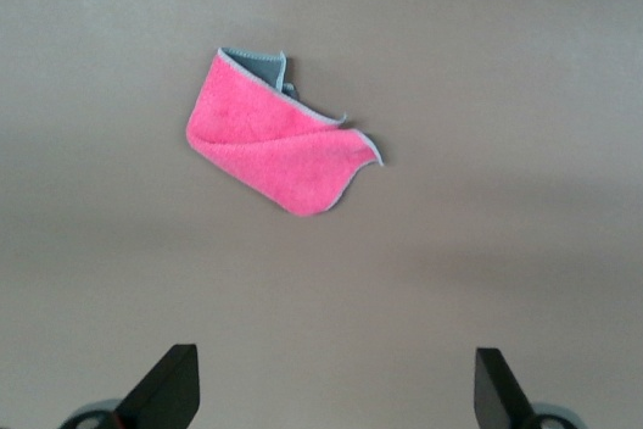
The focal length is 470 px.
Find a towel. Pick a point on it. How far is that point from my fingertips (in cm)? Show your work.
Where the fingertips would meet: pixel (341, 357), depth ≈ 16.4 cm
Towel: pixel (278, 131), depth ≈ 46.3 cm
Forward = object depth − fingertip depth = 46.3 − 16.4 = 29.9 cm
Right of the fingertips ≈ -8.1 cm
Down from the fingertips ≈ -11.4 cm
Total distance = √(forward² + right² + down²) = √(29.9² + (-8.1)² + (-11.4)²) = 33.0 cm
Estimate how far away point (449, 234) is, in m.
0.517
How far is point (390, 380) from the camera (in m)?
0.554
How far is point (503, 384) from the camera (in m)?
0.123
